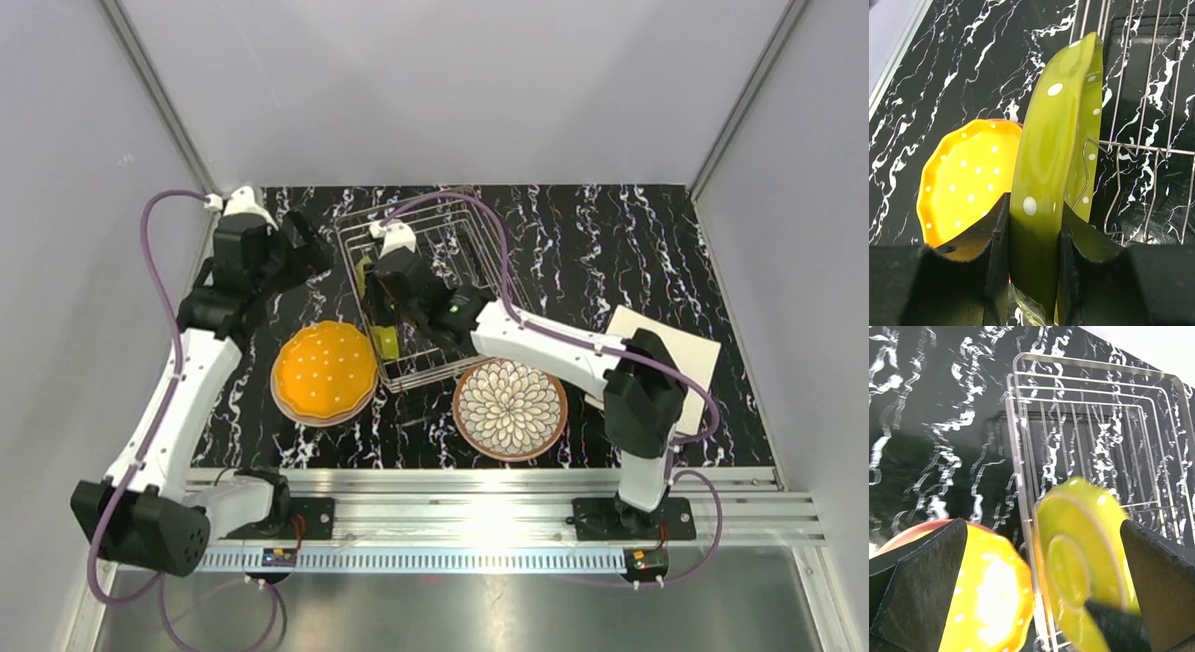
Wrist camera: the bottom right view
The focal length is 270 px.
1. Is the green plate @ (1082, 550) on the gripper's line, within 2in? True or false?
False
2. How far is the green plate @ (1082, 550) beyond where the jaws currently end, along the gripper axis (inches)? Digits only.
1.4
